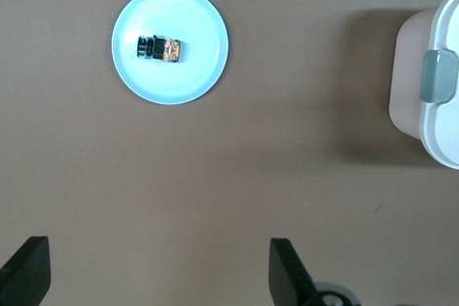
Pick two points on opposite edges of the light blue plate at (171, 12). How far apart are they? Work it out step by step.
Actual size ~ 18.5 cm
Opposite edges: (112, 45), (228, 45)
Apparent size = 228 - 112 = 116 px
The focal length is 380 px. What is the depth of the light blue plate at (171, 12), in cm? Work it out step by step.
Distance from the camera = focal length * actual size / apparent size = 380 * 18.5 / 116 = 60.6 cm
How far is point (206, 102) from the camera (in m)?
0.626
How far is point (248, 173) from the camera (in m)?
0.643
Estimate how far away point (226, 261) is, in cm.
66.9
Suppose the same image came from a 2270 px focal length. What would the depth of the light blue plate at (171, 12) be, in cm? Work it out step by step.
Distance from the camera = focal length * actual size / apparent size = 2270 * 18.5 / 116 = 362.0 cm
